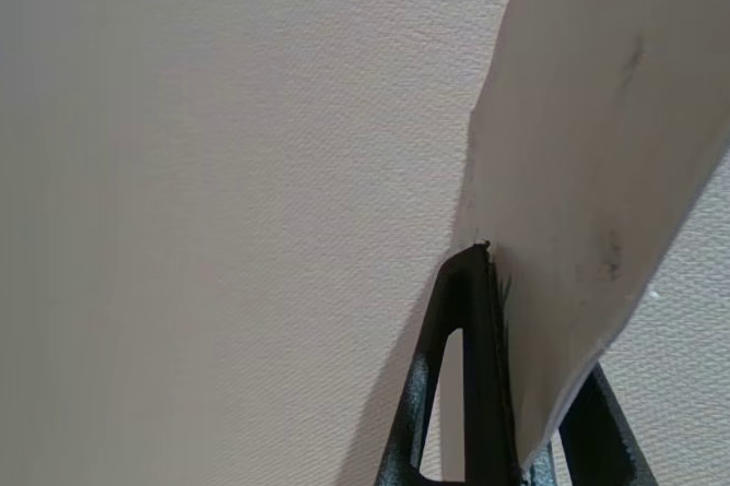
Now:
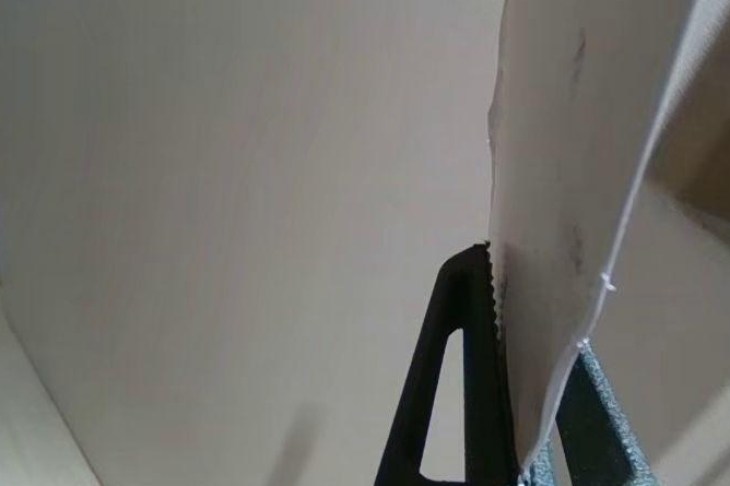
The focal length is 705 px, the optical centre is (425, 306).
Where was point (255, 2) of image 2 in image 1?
[68, 314]
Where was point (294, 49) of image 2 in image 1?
[133, 390]
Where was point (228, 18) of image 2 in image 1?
[34, 326]
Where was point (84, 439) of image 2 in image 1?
out of view
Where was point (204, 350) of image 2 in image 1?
out of view
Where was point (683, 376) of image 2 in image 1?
out of view
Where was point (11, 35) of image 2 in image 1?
out of view
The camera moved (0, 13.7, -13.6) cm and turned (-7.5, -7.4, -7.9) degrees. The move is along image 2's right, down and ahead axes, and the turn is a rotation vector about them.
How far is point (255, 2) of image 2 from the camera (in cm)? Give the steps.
Same point in image 1: (68, 314)
Lens distortion: small
Corrected for the turn = (68, 314) rotated by (7.5, 7.4, 7.9) degrees = (181, 182)
Shift in y = 182 - 2 = 180 px
Pixels from centre = 182 - 306 = -124 px
Depth = (focal length × move down - pixels from centre × move ahead) / shift = (705 × 13.7 - (-124) × (-13.6)) / 180 = (9658.5 - 1686.4) / 180 = 7972.1 / 180 = 44.3 cm
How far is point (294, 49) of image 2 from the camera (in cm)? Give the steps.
Same point in image 1: (133, 390)
Lens distortion: small
Corrected for the turn = (133, 390) rotated by (7.5, 7.4, 7.9) degrees = (233, 263)
Shift in y = 263 - 49 = 214 px
Pixels from centre = 263 - 306 = -43 px
Depth = (focal length × move down - pixels from centre × move ahead) / shift = (705 × 13.7 - (-43) × (-13.6)) / 214 = (9658.5 - 584.8) / 214 = 9073.7 / 214 = 42.4 cm
